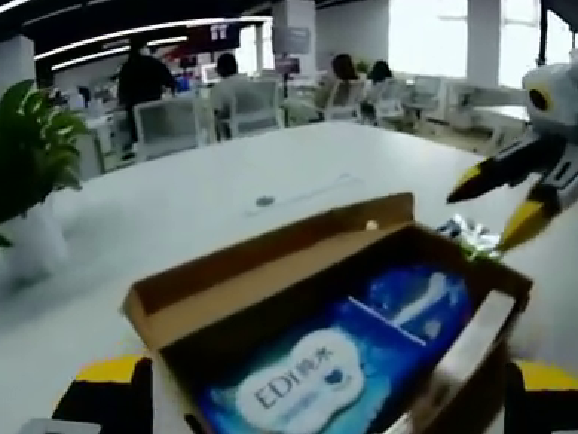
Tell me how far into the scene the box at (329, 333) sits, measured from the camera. 26.2 cm.
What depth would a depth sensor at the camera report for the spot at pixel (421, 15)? 410.1 cm.
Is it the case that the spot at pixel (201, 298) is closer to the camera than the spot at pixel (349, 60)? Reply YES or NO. YES.
